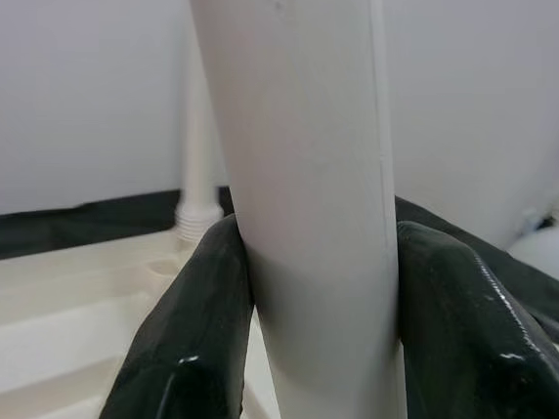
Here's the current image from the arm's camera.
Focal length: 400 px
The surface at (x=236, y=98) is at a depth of 2.7 in.
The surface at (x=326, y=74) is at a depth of 2.5 in.
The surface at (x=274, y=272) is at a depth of 3.0 in.
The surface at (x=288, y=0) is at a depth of 2.4 in.
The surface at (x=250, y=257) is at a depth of 3.2 in.
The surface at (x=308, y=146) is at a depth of 2.6 in.
